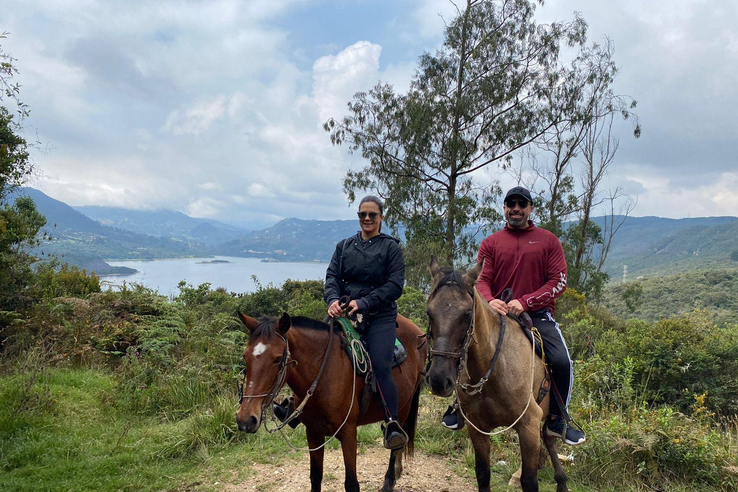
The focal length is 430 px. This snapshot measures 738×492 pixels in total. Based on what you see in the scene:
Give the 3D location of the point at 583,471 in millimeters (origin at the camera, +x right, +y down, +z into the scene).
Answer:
(2365, 2486, 4790)

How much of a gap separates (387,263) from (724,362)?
7024mm

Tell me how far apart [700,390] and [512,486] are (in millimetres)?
4737

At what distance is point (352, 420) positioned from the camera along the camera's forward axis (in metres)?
3.48

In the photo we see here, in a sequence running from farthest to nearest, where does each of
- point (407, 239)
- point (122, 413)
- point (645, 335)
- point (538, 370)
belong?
point (407, 239), point (645, 335), point (122, 413), point (538, 370)

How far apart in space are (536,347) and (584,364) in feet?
11.9

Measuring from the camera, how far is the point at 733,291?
33505 millimetres

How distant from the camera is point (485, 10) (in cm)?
2334

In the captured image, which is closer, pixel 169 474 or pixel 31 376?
pixel 169 474

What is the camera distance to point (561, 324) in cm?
1317

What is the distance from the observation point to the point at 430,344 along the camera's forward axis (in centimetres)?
289

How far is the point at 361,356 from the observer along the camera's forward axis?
360 cm

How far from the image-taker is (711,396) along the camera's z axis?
7.11 m

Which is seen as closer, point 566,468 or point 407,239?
point 566,468

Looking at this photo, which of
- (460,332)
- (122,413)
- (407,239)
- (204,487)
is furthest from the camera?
(407,239)

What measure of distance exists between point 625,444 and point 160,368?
274 inches

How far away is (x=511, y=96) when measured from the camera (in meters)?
22.9

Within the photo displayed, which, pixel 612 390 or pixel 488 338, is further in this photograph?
pixel 612 390

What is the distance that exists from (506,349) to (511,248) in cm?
96

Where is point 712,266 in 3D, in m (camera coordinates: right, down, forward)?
(45.79, 2.72, 57.96)

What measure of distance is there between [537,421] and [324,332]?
71.0 inches

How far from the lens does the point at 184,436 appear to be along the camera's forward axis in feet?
18.2

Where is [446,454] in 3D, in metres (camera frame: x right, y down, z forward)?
(0.98, 2.64, 5.48)
